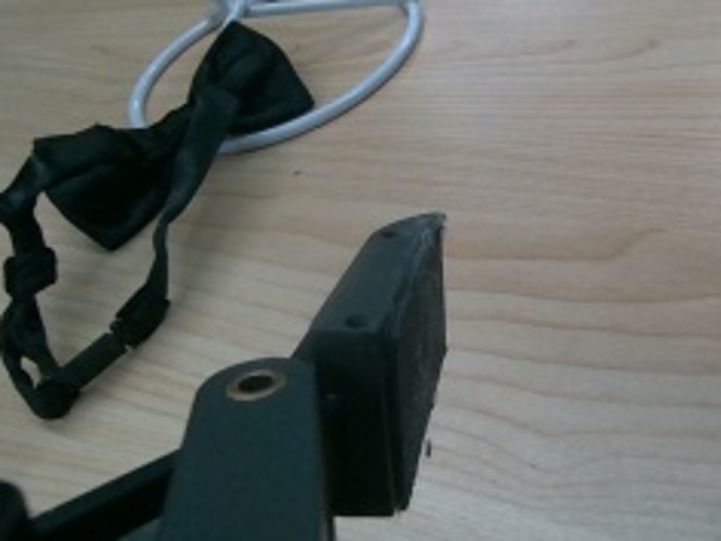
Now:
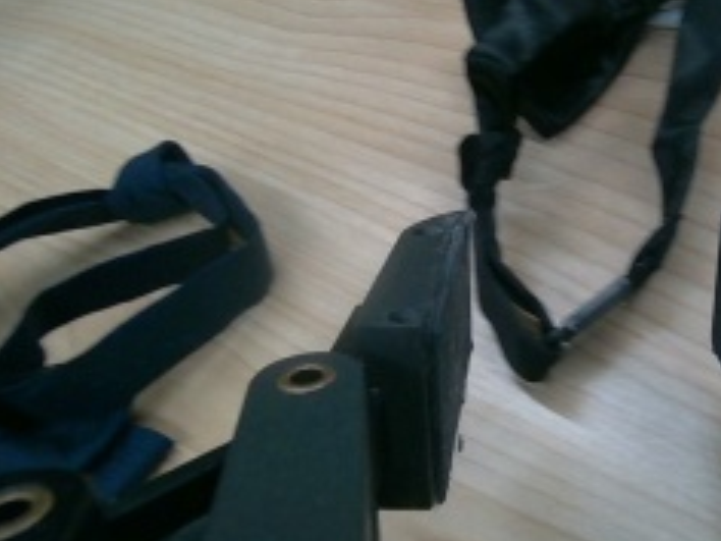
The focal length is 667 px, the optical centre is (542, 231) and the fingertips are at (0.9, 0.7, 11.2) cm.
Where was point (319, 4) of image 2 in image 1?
out of view
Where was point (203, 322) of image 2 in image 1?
out of view
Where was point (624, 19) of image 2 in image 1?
[159, 157]
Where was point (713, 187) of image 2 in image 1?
[213, 262]
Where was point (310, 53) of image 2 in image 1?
out of view
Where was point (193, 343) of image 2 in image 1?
out of view
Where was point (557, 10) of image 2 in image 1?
[69, 159]
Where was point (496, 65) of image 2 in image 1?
[5, 207]
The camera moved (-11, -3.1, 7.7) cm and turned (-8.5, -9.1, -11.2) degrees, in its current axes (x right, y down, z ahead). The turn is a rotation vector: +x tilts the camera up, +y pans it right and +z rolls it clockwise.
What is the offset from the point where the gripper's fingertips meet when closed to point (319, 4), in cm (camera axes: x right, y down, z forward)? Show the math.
Same point in image 1: out of view, so can't triangulate
Estimated depth ≈ 23.6 cm
Right of the camera = (x - centre x) × depth / focal length = (319 - 542) × 23.6 / 667 = -7.9 cm
Down from the camera = (y - centre y) × depth / focal length = (4 - 231) × 23.6 / 667 = -8.0 cm
From the fingertips = (right, down, depth) - fingertips = (-7.9, -8.0, 23.6) - (0.9, 0.7, 11.2) = (-8.8, -8.7, 12.4) cm
Would closing now pinch that exact spot? no
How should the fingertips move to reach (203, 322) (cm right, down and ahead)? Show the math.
Same point in image 1: out of view, so can't triangulate
Estimated depth ≈ 14.7 cm
Right of the camera = (x - centre x) × depth / focal length = (203 - 542) × 14.7 / 667 = -7.5 cm
Down from the camera = (y - centre y) × depth / focal length = (322 - 231) × 14.7 / 667 = 2.0 cm
From the fingertips = (right, down, depth) - fingertips = (-7.5, 2.0, 14.7) - (0.9, 0.7, 11.2) = (-8.4, 1.3, 3.5) cm
Would closing now pinch that exact spot? no
